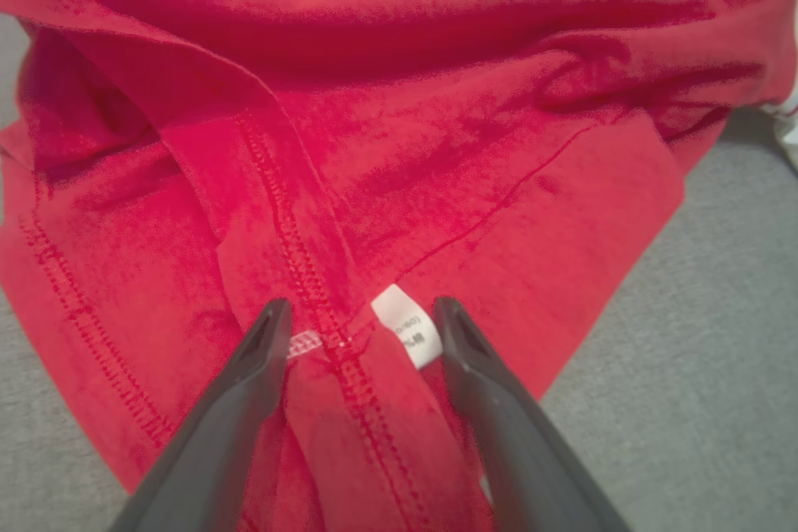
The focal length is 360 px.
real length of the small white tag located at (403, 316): 2.6 centimeters
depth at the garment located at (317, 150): 12.6 centimeters
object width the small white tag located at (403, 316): 1.1 centimeters
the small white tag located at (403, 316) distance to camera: 10.8 centimeters
